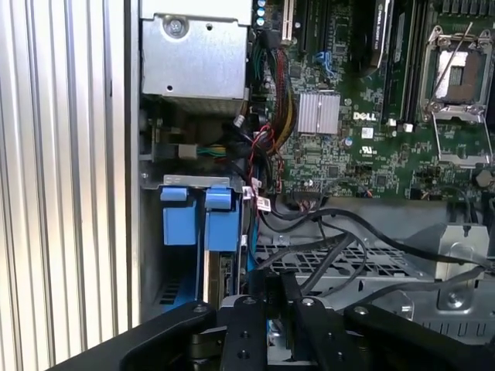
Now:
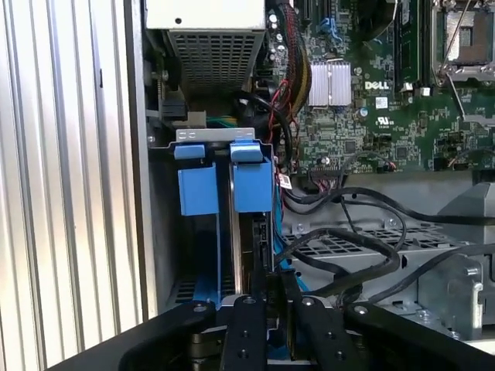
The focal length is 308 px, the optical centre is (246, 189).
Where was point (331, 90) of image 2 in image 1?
[319, 120]
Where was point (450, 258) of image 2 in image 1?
[394, 292]
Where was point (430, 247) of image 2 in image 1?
[387, 275]
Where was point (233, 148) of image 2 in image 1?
[208, 196]
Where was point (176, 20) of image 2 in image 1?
[168, 87]
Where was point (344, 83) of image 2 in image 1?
[332, 114]
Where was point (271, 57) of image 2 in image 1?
[266, 85]
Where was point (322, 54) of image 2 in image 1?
[316, 83]
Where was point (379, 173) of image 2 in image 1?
[358, 197]
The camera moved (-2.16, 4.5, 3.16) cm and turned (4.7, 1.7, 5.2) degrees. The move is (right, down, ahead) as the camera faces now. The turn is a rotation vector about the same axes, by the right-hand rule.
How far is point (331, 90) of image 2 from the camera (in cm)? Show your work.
Match in image 1: (319, 120)
Lens distortion: small
Corrected for the turn = (319, 120) rotated by (-4.7, -1.7, -5.2) degrees = (303, 141)
Shift in y = 141 - 90 = 51 px
Pixels from centre = 141 - 189 = -48 px
Depth = (focal length * move down - pixels from centre * move ahead) / shift = (308 * 4.5 - (-48) * 3.16) / 51 = (1386 - (-151.68)) / 51 = 1537.68 / 51 = 30.2 cm
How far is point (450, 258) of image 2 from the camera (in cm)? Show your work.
Match in image 1: (394, 292)
Lens distortion: small
Corrected for the turn = (394, 292) rotated by (-4.7, -1.7, -5.2) degrees = (397, 305)
Shift in x = 397 - 450 = -53 px
Pixels from centre = 397 - 246 = 151 px
Depth = (focal length * move right - pixels from centre * move ahead) / shift = (308 * (-2.16) - 151 * 3.16) / (-53) = (-665.28 - 477.16) / (-53) = -1142.44 / (-53) = 21.6 cm
